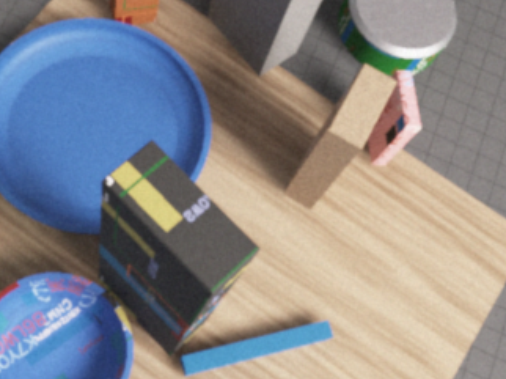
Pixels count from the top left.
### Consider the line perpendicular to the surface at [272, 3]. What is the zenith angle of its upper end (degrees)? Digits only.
90

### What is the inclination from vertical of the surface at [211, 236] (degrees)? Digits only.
90

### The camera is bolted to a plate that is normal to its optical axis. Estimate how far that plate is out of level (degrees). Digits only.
26

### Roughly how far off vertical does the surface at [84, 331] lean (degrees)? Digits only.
90

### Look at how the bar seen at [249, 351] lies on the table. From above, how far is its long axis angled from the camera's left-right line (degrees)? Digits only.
17

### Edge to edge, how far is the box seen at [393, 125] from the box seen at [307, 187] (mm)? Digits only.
22

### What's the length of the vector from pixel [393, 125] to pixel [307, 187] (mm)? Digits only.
74

